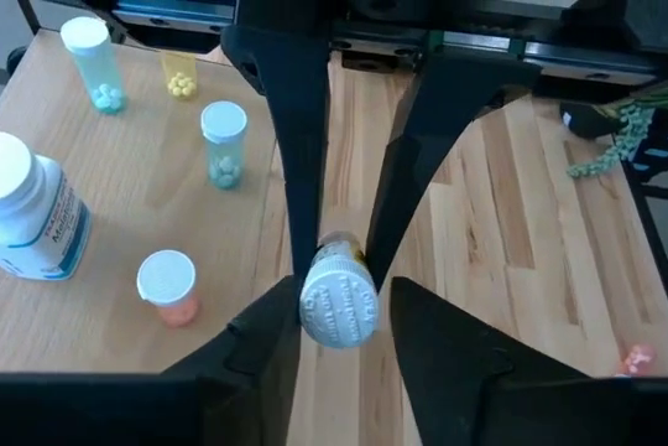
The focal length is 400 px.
The move that takes the tool tip to the large white bottle @ (9, 203), in its own frame, is 14.6 cm left, 0.5 cm up and 7.1 cm forward.
